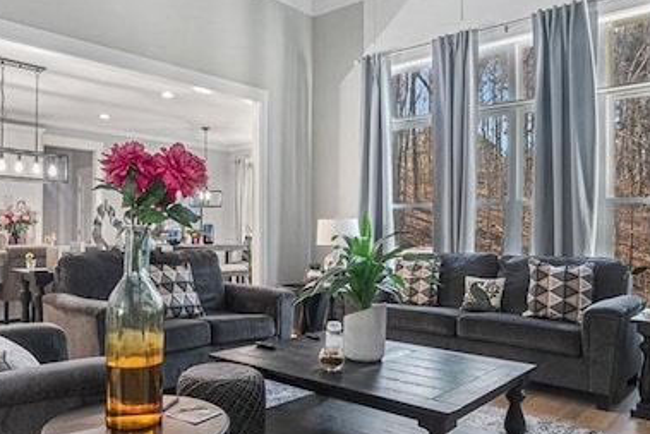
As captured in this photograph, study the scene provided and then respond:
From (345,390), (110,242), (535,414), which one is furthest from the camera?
(110,242)

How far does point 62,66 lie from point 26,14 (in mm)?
2259

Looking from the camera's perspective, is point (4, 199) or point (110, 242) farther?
point (110, 242)

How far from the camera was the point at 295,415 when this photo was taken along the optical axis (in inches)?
115

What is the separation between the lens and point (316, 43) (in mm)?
6088

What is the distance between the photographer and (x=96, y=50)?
4095mm

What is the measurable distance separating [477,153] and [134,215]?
407cm

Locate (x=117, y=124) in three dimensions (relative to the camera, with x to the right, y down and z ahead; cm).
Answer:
(-345, -153, 903)

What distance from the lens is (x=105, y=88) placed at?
676 centimetres

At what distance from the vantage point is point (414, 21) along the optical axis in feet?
17.4

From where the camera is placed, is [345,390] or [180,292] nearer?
[345,390]

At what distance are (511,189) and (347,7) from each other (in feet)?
8.54

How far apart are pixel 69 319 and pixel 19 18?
6.76 feet

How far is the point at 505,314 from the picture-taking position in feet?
13.1

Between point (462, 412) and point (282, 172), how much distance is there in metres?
4.00

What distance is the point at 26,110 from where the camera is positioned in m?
7.83

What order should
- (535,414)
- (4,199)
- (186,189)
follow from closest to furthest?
(186,189) < (535,414) < (4,199)

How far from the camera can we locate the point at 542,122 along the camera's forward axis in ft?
14.4

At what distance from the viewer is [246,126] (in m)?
9.38

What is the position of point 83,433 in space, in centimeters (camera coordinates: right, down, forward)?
(-59, 52, 127)

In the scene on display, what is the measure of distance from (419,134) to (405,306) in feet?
6.18

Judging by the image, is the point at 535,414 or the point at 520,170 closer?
the point at 535,414

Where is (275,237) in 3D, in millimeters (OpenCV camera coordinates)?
(-516, 218, 5598)
